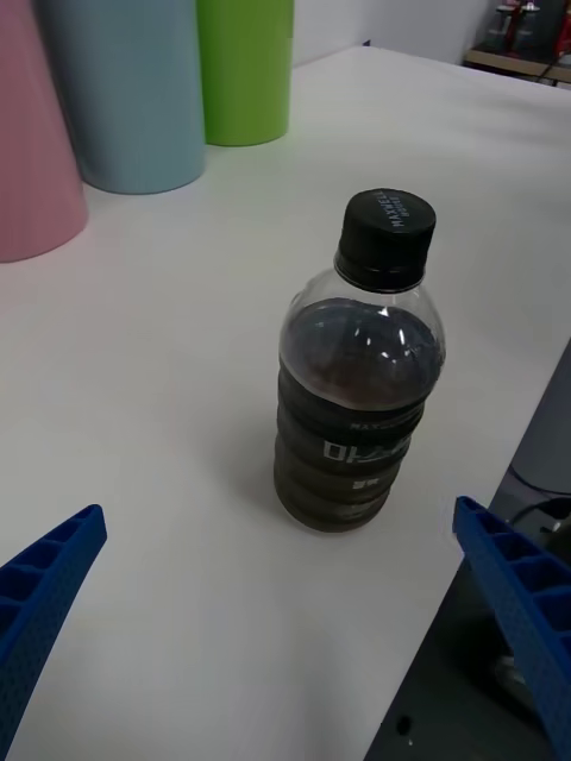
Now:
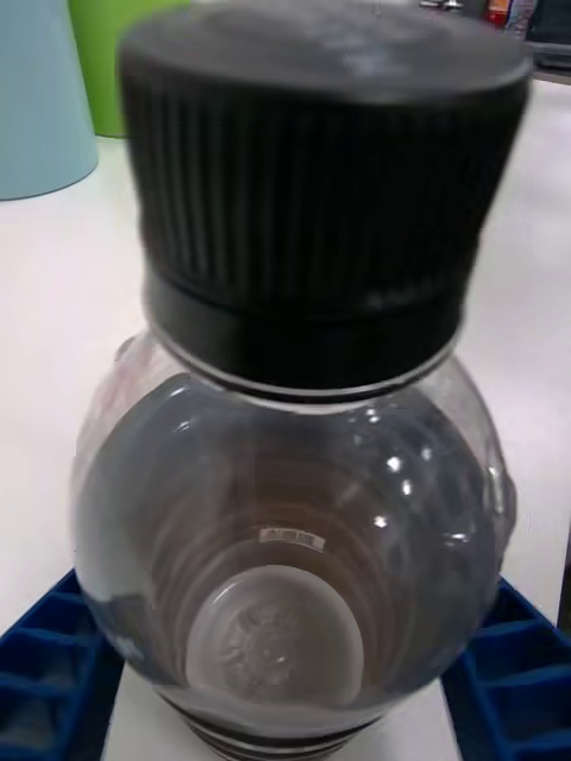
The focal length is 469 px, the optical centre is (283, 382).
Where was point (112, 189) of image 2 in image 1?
[218, 188]
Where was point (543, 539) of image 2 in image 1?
[501, 443]
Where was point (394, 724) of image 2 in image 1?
[388, 520]
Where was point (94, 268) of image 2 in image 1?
[208, 248]
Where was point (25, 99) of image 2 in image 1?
[166, 122]
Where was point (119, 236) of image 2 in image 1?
[225, 225]
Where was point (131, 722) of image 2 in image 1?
[242, 500]
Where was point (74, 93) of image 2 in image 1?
[197, 115]
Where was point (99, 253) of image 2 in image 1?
[211, 238]
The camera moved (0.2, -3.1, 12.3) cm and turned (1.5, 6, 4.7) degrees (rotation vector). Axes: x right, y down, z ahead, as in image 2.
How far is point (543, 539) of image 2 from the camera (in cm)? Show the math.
Match in image 1: (501, 443)
Lens distortion: small
Without the rotation = (501, 443) rotated by (-1.5, -6, -4.7) degrees = (449, 437)
Shift in y = 437 - 539 = -102 px
Pixels from centre = 437 - 382 = 55 px
Depth = (focal length * move down - pixels from centre * move ahead) / shift = (469 * (-3.1) - 55 * 12.3) / (-102) = (-1453.9 - 676.5) / (-102) = -2130.4 / (-102) = 20.9 cm
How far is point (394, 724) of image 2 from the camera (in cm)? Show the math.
Match in image 1: (388, 520)
Lens distortion: small
Without the rotation = (388, 520) rotated by (-1.5, -6, -4.7) degrees = (349, 524)
Shift in y = 524 - 724 = -200 px
Pixels from centre = 524 - 382 = 142 px
Depth = (focal length * move down - pixels from centre * move ahead) / shift = (469 * (-3.1) - 142 * 12.3) / (-200) = (-1453.9 - 1746.6) / (-200) = -3200.5 / (-200) = 16.0 cm
